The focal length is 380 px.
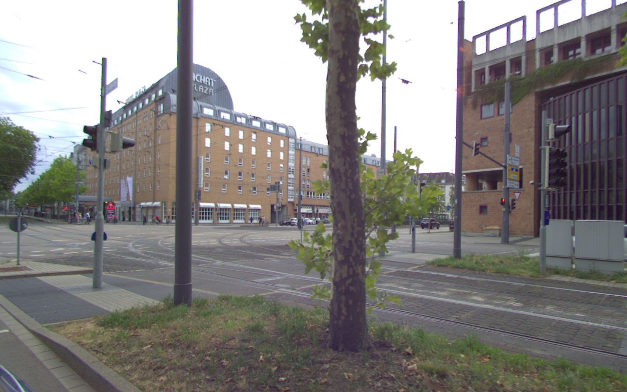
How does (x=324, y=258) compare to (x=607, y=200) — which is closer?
(x=324, y=258)

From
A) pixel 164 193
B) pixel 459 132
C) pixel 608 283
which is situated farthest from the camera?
pixel 164 193

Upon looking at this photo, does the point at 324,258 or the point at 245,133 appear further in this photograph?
the point at 245,133

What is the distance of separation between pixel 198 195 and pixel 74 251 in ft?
170

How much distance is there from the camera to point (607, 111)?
27.2m

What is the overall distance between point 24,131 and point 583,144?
85608 millimetres

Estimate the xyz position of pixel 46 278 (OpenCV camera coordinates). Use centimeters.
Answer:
(-601, 182, 866)

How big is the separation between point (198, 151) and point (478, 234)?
52401 mm

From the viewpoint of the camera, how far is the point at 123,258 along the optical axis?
1367 centimetres

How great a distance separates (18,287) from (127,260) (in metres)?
5.63

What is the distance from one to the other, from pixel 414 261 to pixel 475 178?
98.5ft

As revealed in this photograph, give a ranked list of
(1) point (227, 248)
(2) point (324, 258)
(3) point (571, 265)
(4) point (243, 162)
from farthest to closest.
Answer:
(4) point (243, 162) > (1) point (227, 248) > (2) point (324, 258) > (3) point (571, 265)

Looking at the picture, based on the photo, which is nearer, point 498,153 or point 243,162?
point 498,153

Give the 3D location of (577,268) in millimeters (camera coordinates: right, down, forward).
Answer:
(7592, 2030, 10602)

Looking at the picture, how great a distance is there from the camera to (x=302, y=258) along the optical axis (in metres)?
14.6

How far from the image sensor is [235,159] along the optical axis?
77.8 meters

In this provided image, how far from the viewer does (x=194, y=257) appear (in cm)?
1463

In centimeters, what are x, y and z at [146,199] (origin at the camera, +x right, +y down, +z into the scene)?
(-3235, 66, 7447)

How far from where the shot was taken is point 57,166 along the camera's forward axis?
234 ft

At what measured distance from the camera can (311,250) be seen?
17.6m

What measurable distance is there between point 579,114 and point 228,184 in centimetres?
6053

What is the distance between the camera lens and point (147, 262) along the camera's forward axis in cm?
1284

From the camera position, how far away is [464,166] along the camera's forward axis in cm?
3893
